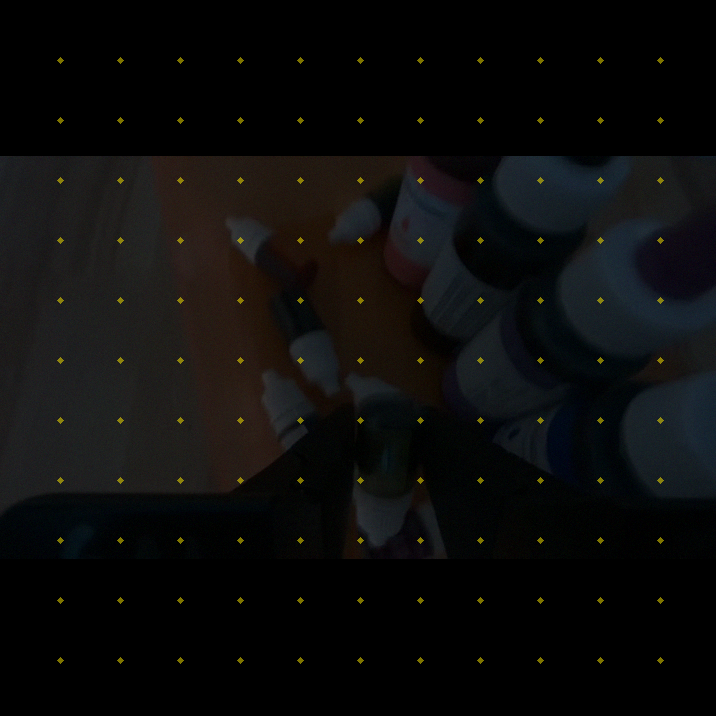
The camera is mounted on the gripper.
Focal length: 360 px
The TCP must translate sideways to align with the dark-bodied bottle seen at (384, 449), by 4 millimeters to the left.
